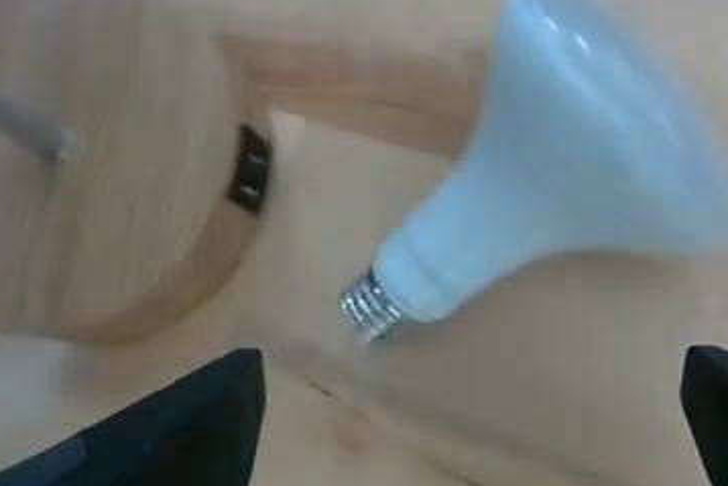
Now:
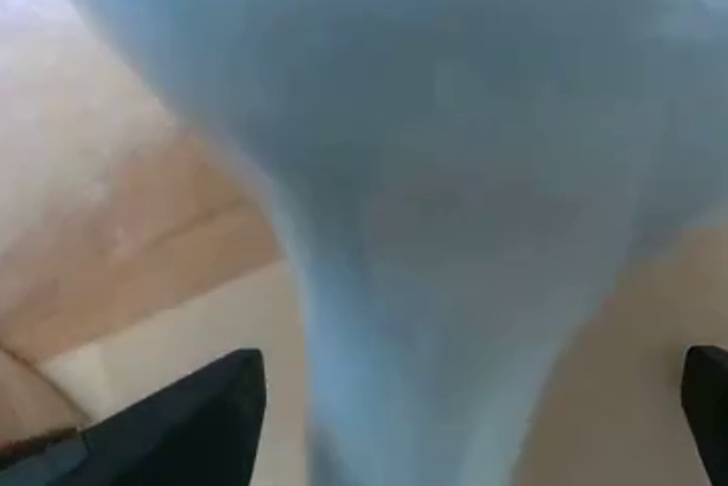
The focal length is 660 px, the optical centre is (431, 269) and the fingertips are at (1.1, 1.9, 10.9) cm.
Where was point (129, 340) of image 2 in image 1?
[321, 131]
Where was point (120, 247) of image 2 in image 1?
[353, 86]
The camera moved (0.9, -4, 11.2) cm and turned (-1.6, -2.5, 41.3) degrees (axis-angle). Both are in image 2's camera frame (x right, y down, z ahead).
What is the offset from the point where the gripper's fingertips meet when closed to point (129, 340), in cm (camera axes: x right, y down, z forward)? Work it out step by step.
Match in image 1: (321, 131)
Lens distortion: small
Corrected for the turn = (321, 131) rotated by (1.6, 2.5, -41.3) degrees = (278, 211)
Parallax in x = 278 - 129 = 149 px
Pixels from centre = 278 - 431 = -153 px
Depth = (focal length * move right - pixels from centre * move ahead) / parallax = (660 * 0.9 - (-153) * 11.2) / 149 = (594 - (-1713.6)) / 149 = 2307.6 / 149 = 15.5 cm
Right of the camera = (x - centre x) * depth / focal length = (129 - 431) * 15.5 / 660 = -7.1 cm
Down from the camera = (y - centre y) * depth / focal length = (340 - 269) * 15.5 / 660 = 1.7 cm
Offset = (right, down, depth) - fingertips = (-7.1, 1.7, 15.5) - (1.1, 1.9, 10.9) = (-8.2, -0.2, 4.6) cm
Between the fingers? no
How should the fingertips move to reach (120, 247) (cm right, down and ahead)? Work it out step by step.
Match in image 1: (353, 86)
Lens distortion: small
Corrected for the turn = (353, 86) rotated by (1.6, 2.5, -41.3) degrees = (272, 156)
Parallax in x = 272 - 120 = 152 px
Pixels from centre = 272 - 431 = -159 px
Depth = (focal length * move right - pixels from centre * move ahead) / parallax = (660 * 0.9 - (-159) * 11.2) / 152 = (594 - (-1780.8)) / 152 = 2374.8 / 152 = 15.6 cm
Right of the camera = (x - centre x) * depth / focal length = (120 - 431) * 15.6 / 660 = -7.4 cm
Down from the camera = (y - centre y) * depth / focal length = (247 - 269) * 15.6 / 660 = -0.5 cm
Offset = (right, down, depth) - fingertips = (-7.4, -0.5, 15.6) - (1.1, 1.9, 10.9) = (-8.5, -2.4, 4.7) cm
Between the fingers? no
